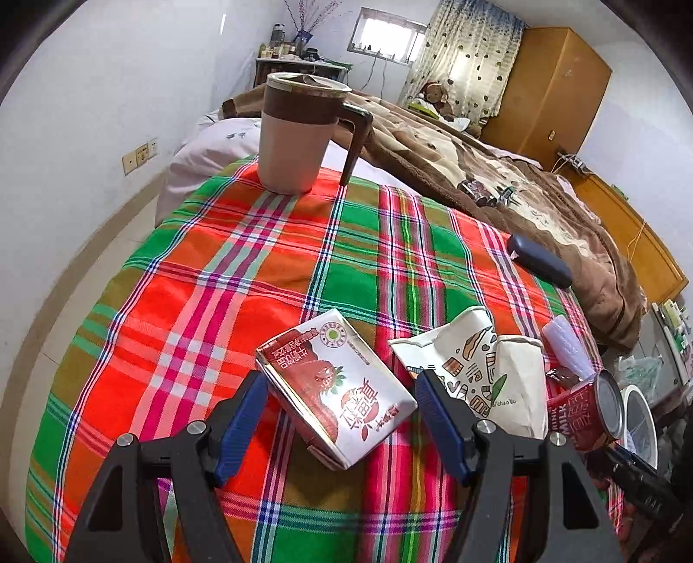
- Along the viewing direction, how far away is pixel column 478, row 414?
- 5.3 in
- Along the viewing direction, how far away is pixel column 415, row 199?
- 13.7 in
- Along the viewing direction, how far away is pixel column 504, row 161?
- 50.8 in
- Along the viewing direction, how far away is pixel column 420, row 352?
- 6.7 in
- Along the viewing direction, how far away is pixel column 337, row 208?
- 11.1 in
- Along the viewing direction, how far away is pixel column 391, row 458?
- 5.3 in
